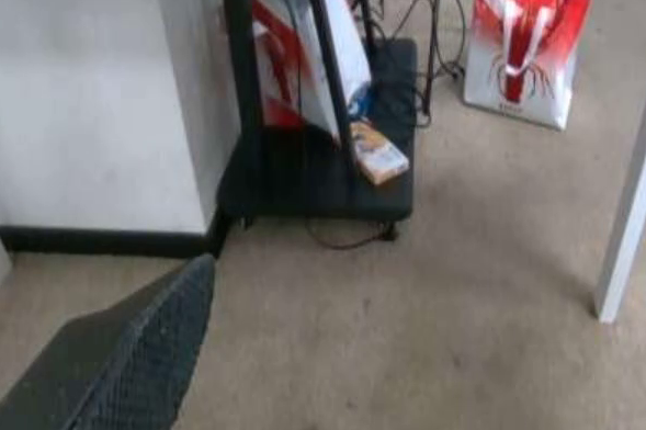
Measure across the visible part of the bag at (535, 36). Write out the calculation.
Actual span ~ 26.7 cm
Edges: (472, 24), (575, 44)
Span in pixels = sqrt((575 - 472)**2 + (44 - 24)**2) = 105 px
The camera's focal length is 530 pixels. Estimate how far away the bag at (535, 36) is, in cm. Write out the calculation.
Depth = focal length * actual span / span in pixels = 530 * 26.7 / 105 = 134.8 cm
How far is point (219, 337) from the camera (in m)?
0.98
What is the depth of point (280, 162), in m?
1.20
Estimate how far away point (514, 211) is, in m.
1.23
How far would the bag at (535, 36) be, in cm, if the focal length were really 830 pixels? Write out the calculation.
Depth = focal length * actual span / span in pixels = 830 * 26.7 / 105 = 211.1 cm
